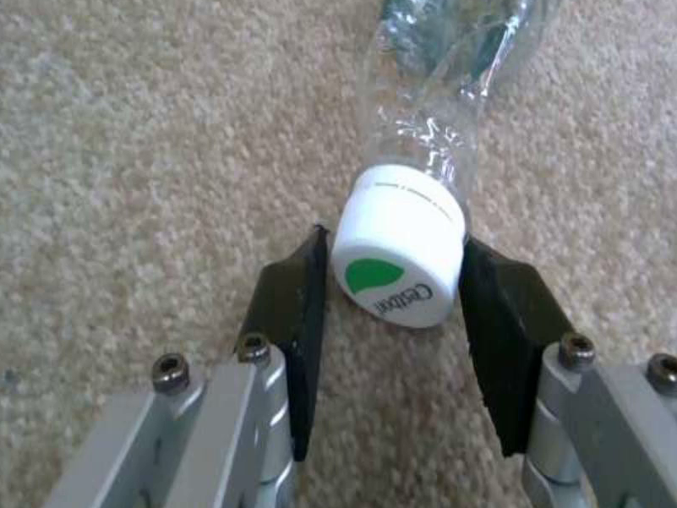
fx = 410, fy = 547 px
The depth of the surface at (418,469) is 3.9 inches.
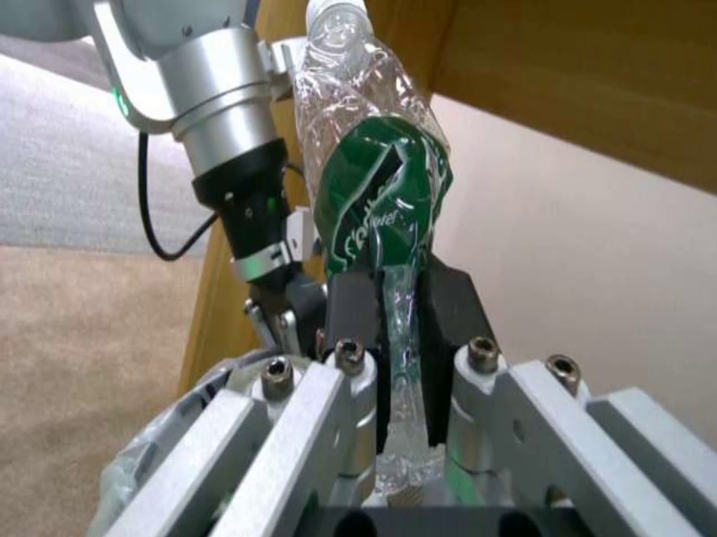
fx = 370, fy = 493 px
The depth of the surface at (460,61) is 25.6 inches.
